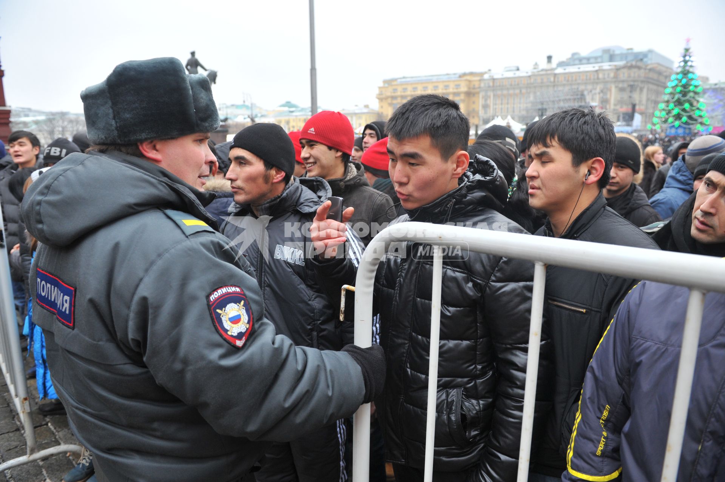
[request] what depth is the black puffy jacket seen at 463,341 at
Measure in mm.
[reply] Approximately 1279mm.
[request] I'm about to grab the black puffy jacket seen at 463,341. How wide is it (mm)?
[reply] Approximately 465mm.
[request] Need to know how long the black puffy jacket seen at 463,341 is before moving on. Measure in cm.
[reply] Approximately 68.7cm.
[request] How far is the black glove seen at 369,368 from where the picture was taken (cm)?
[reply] Approximately 110.6cm.
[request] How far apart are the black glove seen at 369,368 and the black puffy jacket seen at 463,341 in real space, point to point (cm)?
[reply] Approximately 28.0cm.
